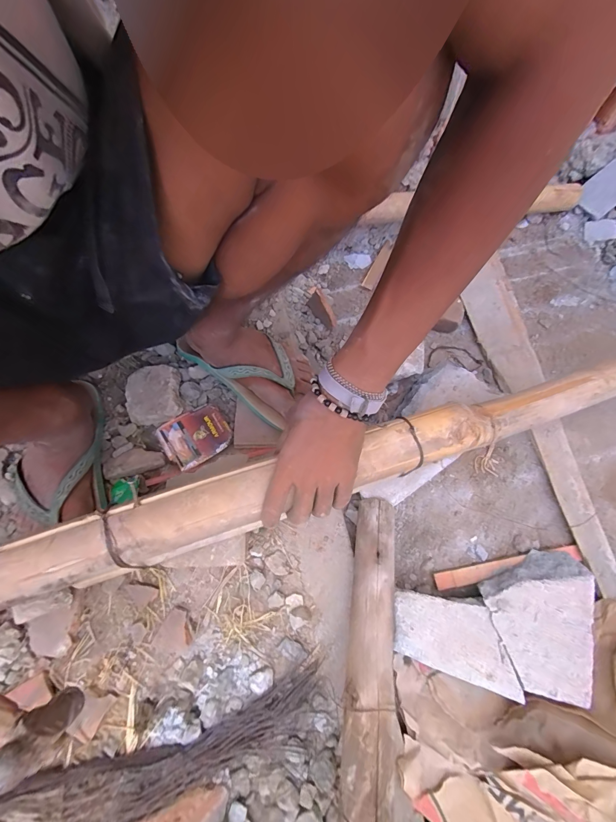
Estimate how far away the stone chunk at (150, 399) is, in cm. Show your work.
Edge pixels: (154, 365), (155, 427)
True size ~ 9.5 cm
Size in the image = sqrt((155 - 154)**2 + (427 - 365)**2) = 62 px
Focal length ~ 340 px
Depth = focal length * true size / size in the image = 340 * 9.5 / 62 = 52.1 cm
